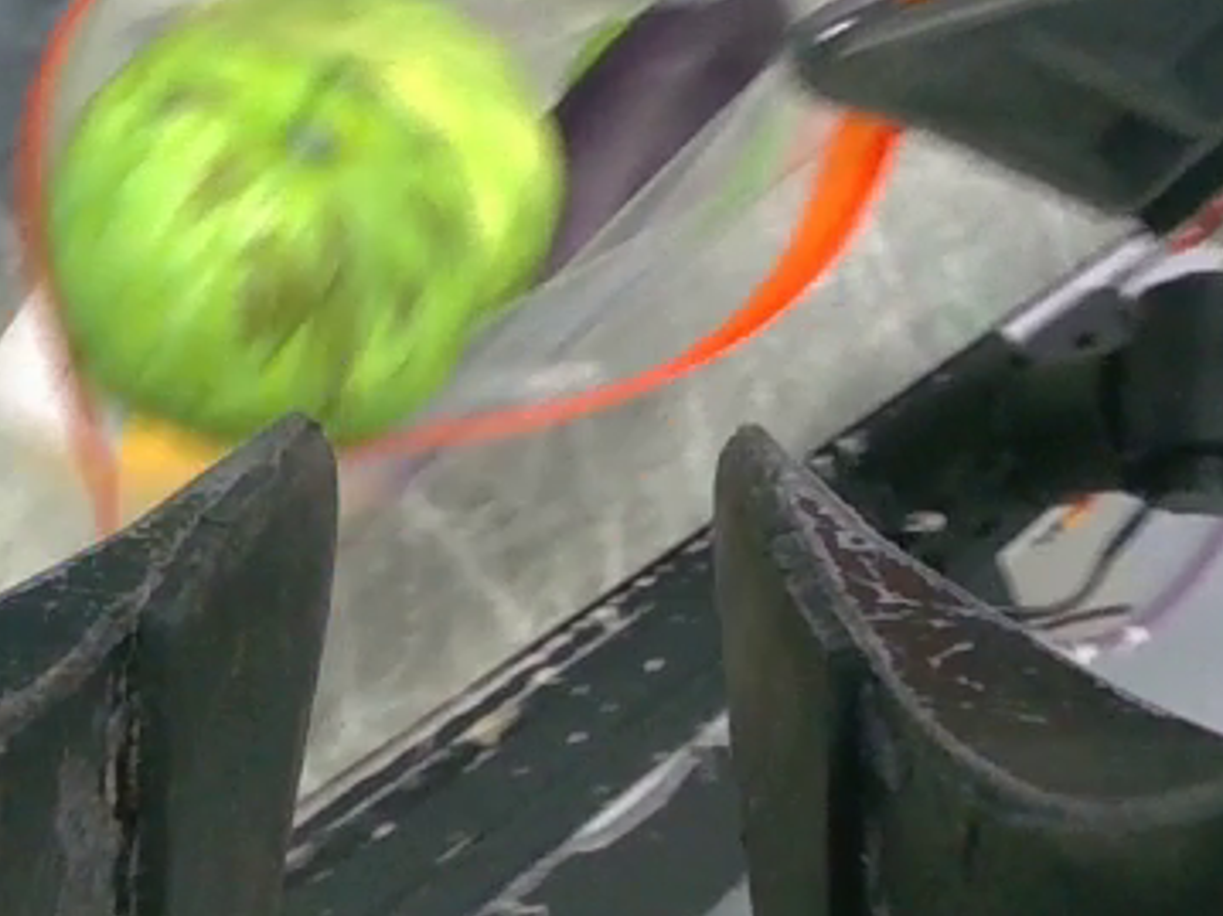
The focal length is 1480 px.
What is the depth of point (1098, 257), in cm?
73.0
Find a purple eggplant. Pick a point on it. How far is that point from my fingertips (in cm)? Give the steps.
Where the fingertips would meet: pixel (522, 438), depth ~ 14.9 cm
Purple eggplant: pixel (700, 42), depth ~ 27.7 cm
Forward = object depth - fingertip depth = 27.7 - 14.9 = 12.8 cm
Right of the fingertips ~ 2.8 cm
Down from the fingertips ~ -5.9 cm
Straight-line distance = sqrt(forward**2 + right**2 + down**2) = sqrt(12.8**2 + 2.8**2 + (-5.9)**2) = 14.4 cm
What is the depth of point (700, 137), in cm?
27.6
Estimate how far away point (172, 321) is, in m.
0.217
